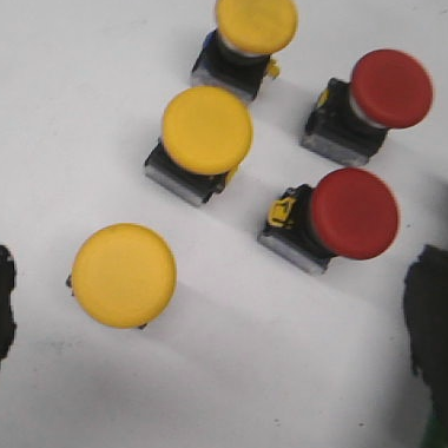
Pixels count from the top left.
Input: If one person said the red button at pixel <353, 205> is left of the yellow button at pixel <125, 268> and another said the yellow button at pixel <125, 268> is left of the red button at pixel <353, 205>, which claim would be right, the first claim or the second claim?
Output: The second claim.
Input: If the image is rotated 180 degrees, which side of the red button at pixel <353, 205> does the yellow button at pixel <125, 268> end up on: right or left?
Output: Right.
